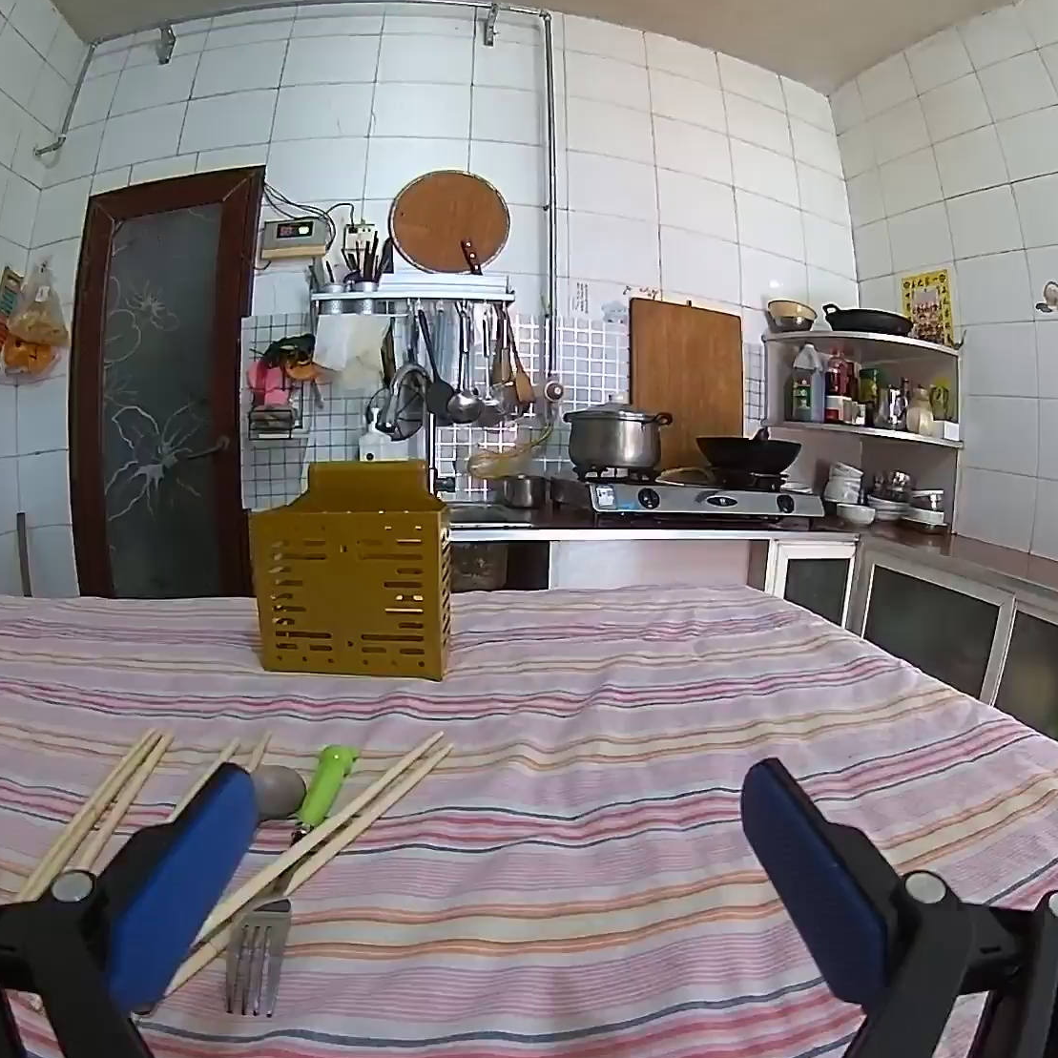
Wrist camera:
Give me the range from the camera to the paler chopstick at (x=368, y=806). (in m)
0.281m.
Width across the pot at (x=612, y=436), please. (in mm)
235mm.
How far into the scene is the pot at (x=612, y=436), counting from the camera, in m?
1.413m.
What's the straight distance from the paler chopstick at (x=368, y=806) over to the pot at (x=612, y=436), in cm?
128.6cm.
